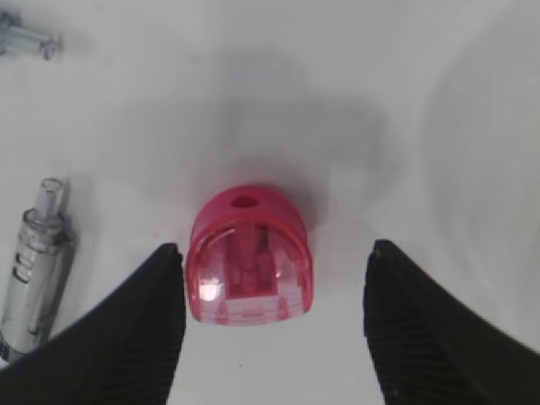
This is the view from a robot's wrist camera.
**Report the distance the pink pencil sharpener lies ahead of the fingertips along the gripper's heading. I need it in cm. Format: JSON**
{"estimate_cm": 1.0}

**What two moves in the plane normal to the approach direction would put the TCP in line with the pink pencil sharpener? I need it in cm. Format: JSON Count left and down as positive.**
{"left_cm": 0.7, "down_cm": 0.7}

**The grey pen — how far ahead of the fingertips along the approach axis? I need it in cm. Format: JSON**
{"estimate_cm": 1.5}

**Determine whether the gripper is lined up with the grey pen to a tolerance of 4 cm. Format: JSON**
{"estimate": false}

